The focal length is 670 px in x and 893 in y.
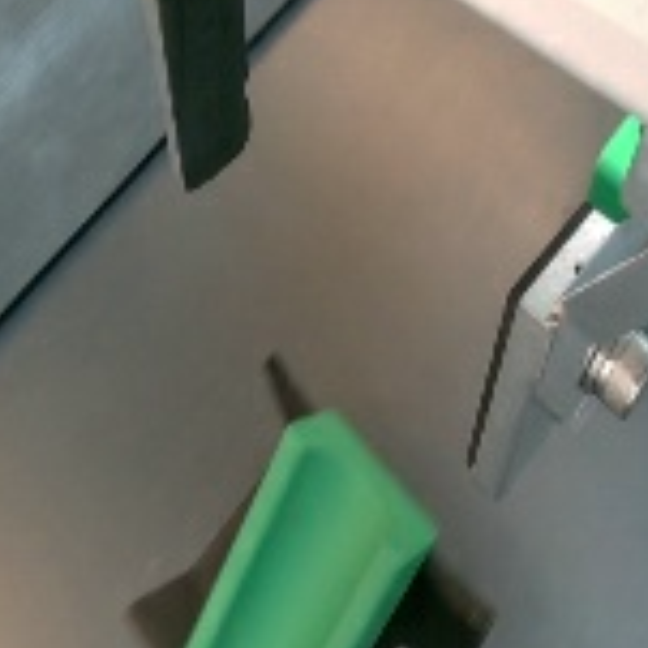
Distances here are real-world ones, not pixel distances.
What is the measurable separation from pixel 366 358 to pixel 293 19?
0.619 feet

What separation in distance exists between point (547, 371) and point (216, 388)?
271mm

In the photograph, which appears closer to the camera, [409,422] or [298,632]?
[298,632]

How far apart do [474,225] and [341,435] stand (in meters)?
0.154

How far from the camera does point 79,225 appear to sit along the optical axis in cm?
40.4

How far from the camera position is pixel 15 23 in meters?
0.385

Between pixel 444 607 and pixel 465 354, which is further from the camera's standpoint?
pixel 465 354

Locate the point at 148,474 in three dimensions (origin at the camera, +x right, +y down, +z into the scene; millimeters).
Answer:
(-94, 60, 352)

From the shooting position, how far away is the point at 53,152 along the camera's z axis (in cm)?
39.6

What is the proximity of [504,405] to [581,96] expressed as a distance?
32.0 centimetres

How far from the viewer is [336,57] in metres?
0.433

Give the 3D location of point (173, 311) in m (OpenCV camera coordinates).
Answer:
(-0.086, -0.005, 0.385)

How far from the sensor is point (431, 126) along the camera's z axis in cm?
40.6

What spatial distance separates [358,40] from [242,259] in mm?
133

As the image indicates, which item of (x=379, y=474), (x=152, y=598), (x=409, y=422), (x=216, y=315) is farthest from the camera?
(x=216, y=315)

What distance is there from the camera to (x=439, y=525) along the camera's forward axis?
0.324 m

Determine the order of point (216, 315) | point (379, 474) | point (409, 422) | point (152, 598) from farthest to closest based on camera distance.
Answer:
point (216, 315) > point (409, 422) > point (152, 598) > point (379, 474)

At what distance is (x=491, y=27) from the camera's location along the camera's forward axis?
42.5cm

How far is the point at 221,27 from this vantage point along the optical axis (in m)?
0.150

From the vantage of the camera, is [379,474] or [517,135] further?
[517,135]

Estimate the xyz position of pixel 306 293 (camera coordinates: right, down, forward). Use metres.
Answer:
(-0.010, -0.012, 0.378)

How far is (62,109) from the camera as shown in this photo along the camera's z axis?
39.7 cm

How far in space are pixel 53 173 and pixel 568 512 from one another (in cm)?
31.7
